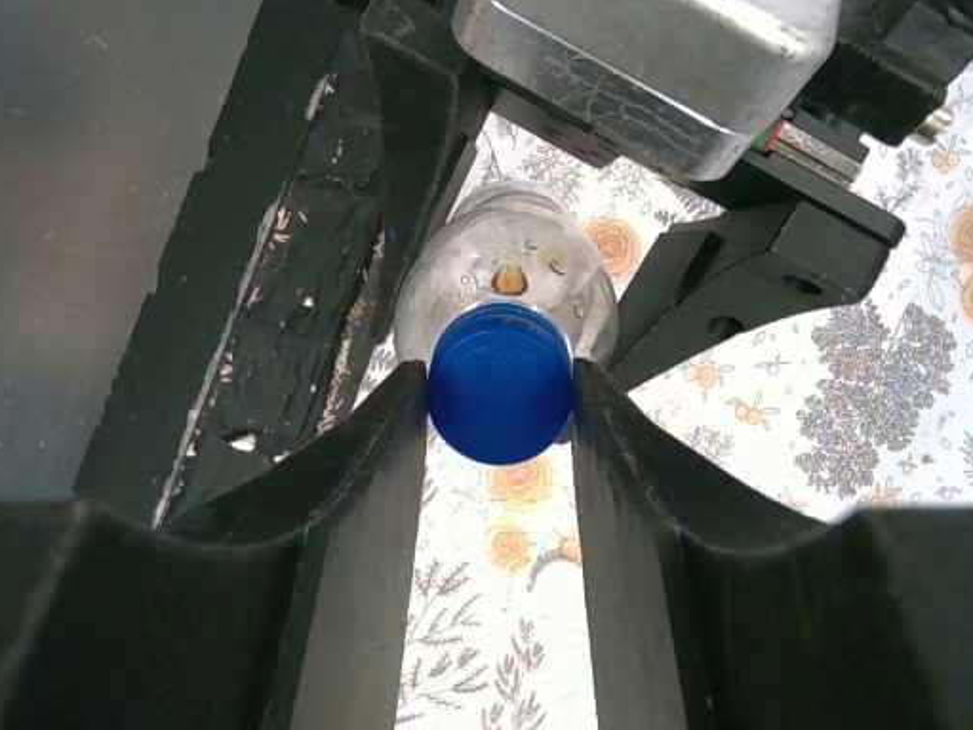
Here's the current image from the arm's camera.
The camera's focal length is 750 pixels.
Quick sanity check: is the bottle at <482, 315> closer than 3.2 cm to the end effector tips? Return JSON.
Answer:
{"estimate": true}
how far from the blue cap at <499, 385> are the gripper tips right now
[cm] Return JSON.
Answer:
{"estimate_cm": 0.2}
